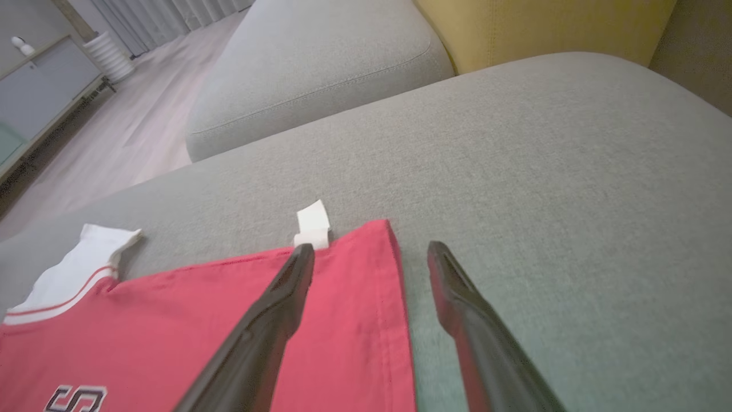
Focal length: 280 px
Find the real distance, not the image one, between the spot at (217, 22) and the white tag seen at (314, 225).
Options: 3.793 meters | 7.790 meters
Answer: 3.793 meters
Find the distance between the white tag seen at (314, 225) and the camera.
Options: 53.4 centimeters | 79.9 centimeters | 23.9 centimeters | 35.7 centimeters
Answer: 23.9 centimeters
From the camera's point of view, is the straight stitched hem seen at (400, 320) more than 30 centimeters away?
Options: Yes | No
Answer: No
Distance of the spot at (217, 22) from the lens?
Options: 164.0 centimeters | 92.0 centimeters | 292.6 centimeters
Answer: 292.6 centimeters
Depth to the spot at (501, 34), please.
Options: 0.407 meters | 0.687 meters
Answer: 0.407 meters
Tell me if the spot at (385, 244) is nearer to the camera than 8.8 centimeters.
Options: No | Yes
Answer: No
